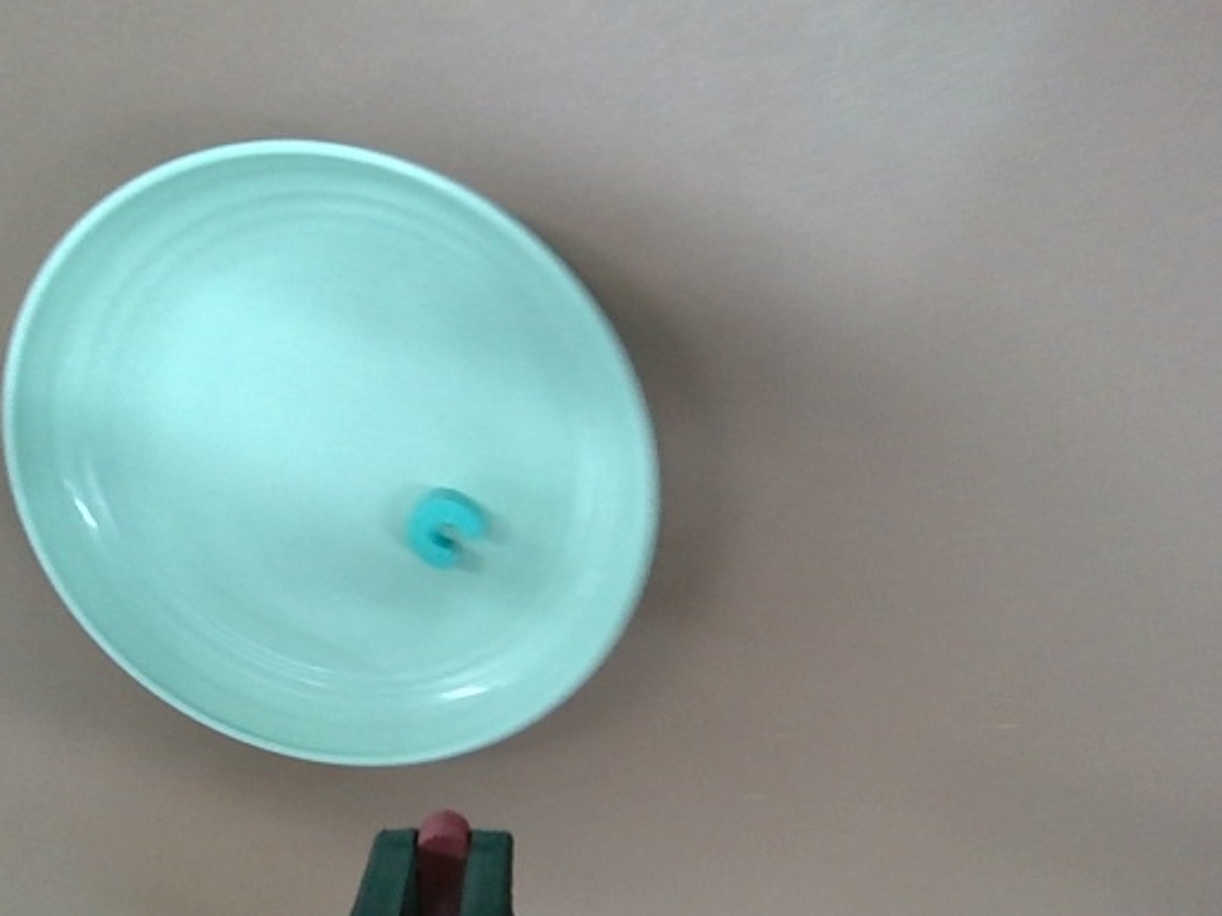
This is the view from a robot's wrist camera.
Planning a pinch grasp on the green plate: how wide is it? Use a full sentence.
The physical width of the green plate comes out to 19.4 cm.
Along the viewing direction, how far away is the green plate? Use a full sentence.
The z-distance from the camera to the green plate is 28.6 cm.
